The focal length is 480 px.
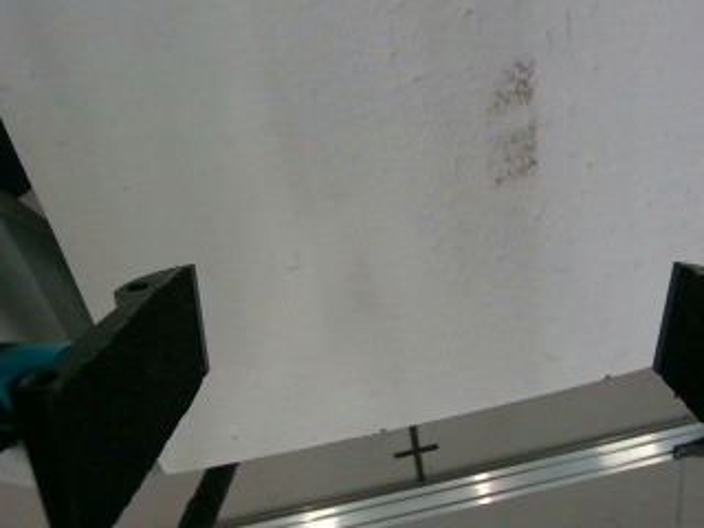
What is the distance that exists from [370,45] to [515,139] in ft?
0.257

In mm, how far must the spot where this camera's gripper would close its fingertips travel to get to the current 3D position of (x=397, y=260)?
124

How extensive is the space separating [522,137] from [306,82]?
0.331 feet

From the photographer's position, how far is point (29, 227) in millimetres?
327

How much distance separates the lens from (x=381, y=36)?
0.199m

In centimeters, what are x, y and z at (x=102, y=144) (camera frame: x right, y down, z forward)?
(-10.6, -5.1, 20.9)

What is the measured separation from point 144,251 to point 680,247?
0.272 m

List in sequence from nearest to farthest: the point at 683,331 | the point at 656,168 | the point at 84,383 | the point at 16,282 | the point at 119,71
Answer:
the point at 84,383
the point at 683,331
the point at 119,71
the point at 656,168
the point at 16,282

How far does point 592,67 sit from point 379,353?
17.1 centimetres

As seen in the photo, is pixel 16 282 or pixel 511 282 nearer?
pixel 511 282

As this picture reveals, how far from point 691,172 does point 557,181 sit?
72mm

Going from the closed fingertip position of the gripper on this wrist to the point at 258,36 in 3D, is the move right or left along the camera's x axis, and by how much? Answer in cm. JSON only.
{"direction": "left", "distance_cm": 5.3}

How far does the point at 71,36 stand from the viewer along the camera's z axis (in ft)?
0.639

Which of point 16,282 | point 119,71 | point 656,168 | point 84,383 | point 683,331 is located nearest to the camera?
point 84,383

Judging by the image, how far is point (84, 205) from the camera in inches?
8.57

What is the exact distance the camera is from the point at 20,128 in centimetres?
20.5

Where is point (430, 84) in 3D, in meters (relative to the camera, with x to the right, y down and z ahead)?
(0.035, -0.078, 0.207)

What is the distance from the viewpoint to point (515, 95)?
211 millimetres

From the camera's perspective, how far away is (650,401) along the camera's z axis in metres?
0.894

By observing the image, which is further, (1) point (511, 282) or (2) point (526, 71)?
(1) point (511, 282)

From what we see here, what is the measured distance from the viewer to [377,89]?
206mm

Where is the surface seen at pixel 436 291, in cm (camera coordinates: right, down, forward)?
(4.4, 1.4, 24.2)

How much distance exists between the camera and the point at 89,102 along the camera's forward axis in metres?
0.203

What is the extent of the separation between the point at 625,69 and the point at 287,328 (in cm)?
20.2

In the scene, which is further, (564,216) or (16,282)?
(16,282)

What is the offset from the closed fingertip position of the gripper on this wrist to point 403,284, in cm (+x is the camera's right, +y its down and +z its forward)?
(1.1, 0.4, 12.8)

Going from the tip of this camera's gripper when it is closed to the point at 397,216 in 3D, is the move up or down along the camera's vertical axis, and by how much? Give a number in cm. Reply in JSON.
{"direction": "up", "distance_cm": 2.9}
